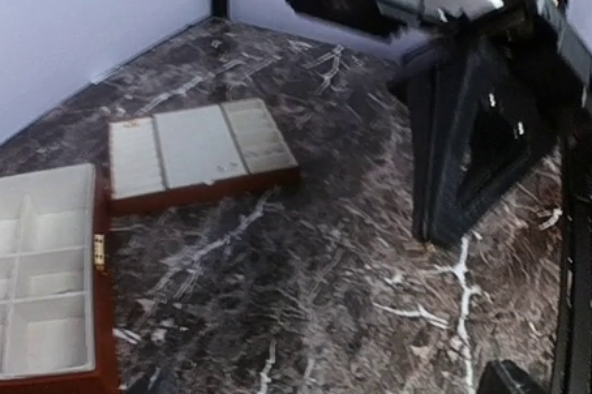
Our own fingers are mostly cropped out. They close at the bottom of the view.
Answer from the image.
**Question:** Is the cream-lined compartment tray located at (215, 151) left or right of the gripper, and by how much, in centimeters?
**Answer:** left 12.6 centimeters

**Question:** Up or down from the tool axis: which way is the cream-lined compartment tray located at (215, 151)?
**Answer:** down

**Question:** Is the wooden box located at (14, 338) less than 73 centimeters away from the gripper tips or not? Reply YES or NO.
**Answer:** YES

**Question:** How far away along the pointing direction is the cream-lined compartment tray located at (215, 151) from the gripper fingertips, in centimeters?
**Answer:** 39.8 centimeters

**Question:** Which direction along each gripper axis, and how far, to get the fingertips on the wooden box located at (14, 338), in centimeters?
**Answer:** left 25.1 centimeters, down 16.4 centimeters, forward 13.4 centimeters

